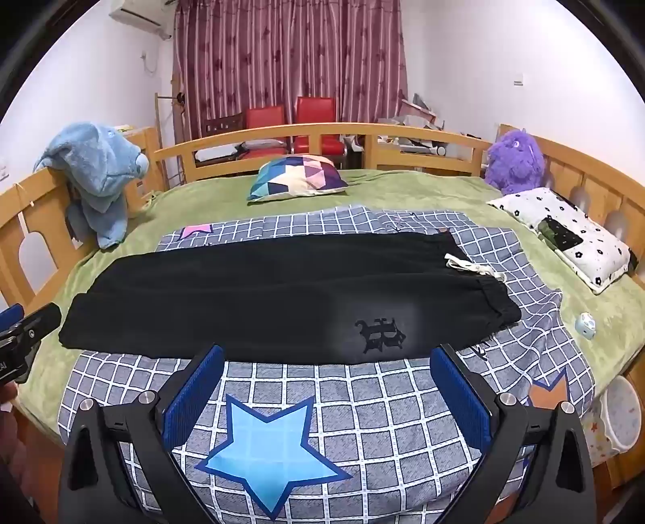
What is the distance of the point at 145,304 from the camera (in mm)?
397

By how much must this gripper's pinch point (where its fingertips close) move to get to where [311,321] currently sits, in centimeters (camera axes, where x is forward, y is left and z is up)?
(23.9, 2.4, -3.2)

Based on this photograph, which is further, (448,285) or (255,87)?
(255,87)

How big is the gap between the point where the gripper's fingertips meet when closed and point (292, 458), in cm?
19.0

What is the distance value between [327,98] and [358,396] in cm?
237.9

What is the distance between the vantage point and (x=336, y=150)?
1785mm

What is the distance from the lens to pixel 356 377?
0.308 meters

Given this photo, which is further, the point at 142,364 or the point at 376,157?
the point at 376,157

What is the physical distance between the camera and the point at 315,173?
34.20 inches

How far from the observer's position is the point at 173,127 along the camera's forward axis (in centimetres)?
190.8

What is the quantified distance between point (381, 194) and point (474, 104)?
1.326m

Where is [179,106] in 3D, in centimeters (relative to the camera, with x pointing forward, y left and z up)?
(176.7, 150.4, 172.3)

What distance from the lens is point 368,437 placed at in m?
0.237

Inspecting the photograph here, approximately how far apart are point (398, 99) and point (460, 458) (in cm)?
274.5

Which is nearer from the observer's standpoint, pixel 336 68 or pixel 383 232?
pixel 383 232

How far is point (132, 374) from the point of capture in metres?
0.281

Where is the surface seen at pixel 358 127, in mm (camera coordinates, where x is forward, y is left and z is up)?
(1010, -148, 690)

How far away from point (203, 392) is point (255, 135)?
1182mm

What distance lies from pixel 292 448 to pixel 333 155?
6.317 feet

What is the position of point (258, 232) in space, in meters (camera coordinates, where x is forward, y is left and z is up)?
(0.633, 0.180, 0.113)

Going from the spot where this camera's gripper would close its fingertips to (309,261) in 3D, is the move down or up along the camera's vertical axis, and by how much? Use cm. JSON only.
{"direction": "up", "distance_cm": 6.5}

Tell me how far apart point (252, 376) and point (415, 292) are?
28.5 cm

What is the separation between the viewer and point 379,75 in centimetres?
183.1

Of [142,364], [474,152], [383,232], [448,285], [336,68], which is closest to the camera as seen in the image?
[142,364]

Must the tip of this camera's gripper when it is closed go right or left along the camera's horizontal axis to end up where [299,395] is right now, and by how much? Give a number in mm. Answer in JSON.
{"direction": "left", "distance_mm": 35}

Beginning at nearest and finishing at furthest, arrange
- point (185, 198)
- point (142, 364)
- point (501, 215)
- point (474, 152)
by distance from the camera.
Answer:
point (142, 364) < point (501, 215) < point (185, 198) < point (474, 152)

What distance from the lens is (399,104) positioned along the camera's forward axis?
2028 millimetres
